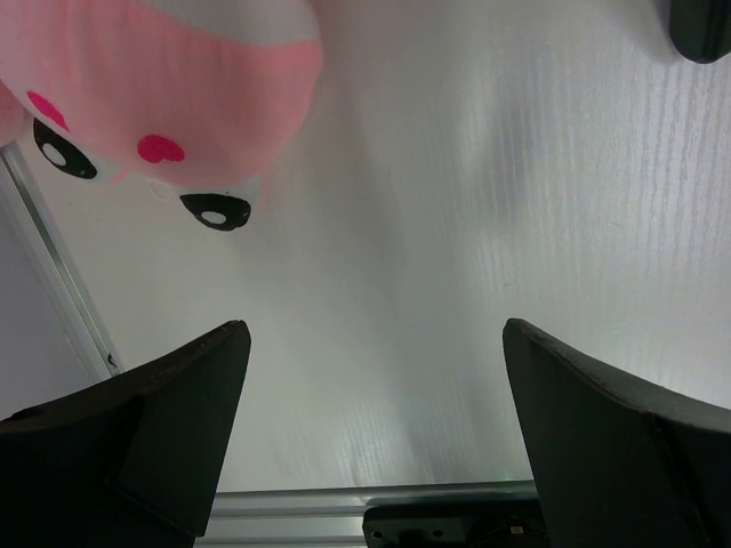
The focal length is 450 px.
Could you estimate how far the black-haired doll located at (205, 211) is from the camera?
not in this picture
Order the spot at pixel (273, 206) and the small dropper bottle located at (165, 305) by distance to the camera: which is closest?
not in the image
I want to know how far the spot at pixel (267, 376) is from the camera.
0.263 m
From the camera, how far is the pink doll located at (149, 91)?
0.130 m
